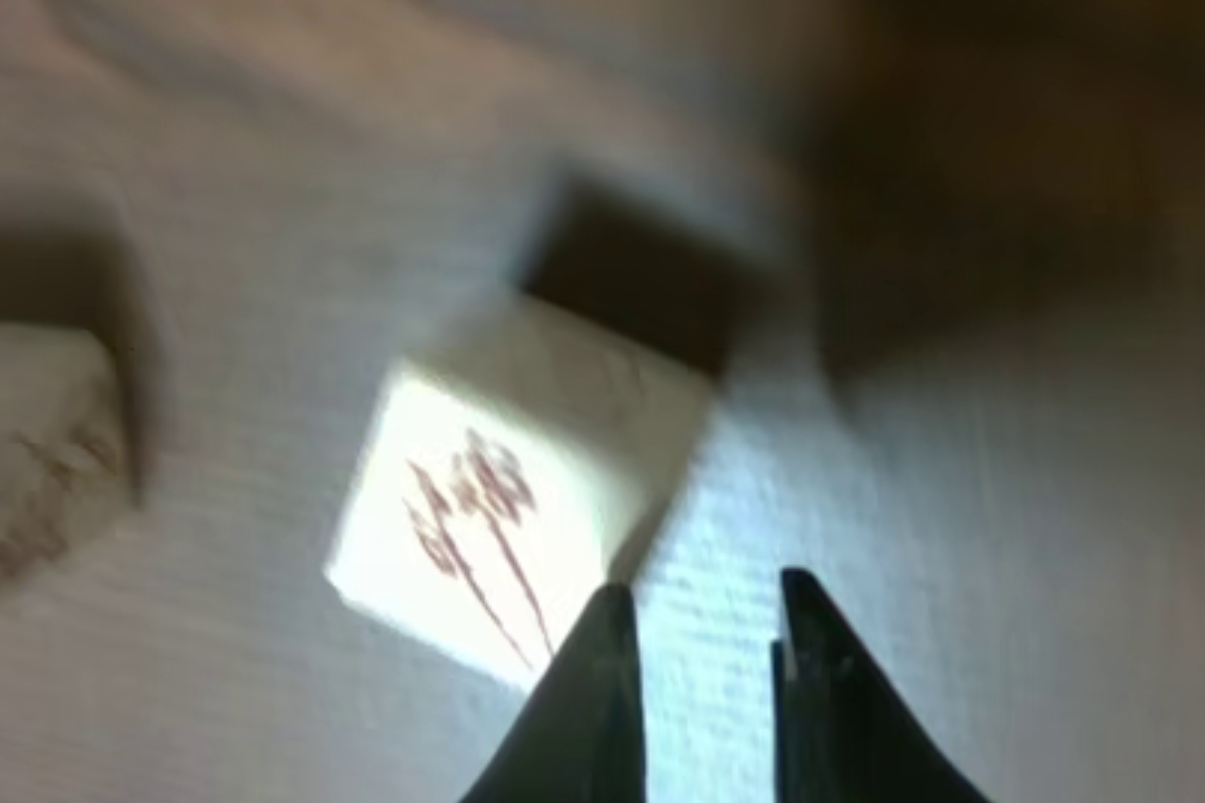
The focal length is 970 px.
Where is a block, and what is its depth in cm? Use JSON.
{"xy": [540, 426], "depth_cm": 9.4}
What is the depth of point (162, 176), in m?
0.125
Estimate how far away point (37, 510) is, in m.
0.123
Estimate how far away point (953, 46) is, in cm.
10.4
